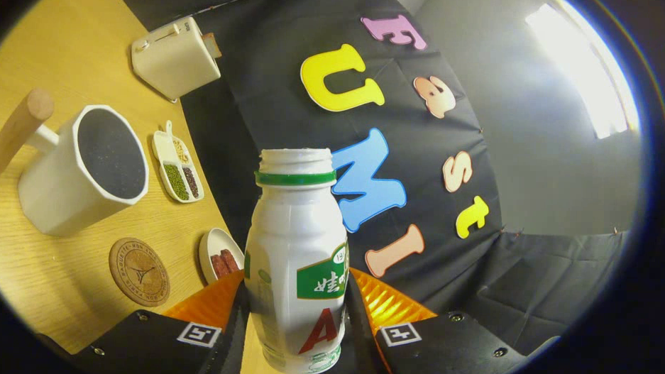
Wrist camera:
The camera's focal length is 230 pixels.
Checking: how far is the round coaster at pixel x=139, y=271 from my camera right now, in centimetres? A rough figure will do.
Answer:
It's 17 cm away.
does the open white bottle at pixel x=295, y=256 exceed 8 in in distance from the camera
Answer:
no
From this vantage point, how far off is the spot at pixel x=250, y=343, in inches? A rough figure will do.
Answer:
I'd estimate 12 in.
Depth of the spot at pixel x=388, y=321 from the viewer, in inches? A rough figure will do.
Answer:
Approximately 3 in.
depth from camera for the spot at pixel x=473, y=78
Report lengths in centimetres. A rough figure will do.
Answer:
Close to 92 cm.
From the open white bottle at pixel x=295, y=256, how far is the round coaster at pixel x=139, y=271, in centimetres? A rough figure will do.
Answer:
It comes to 22 cm.
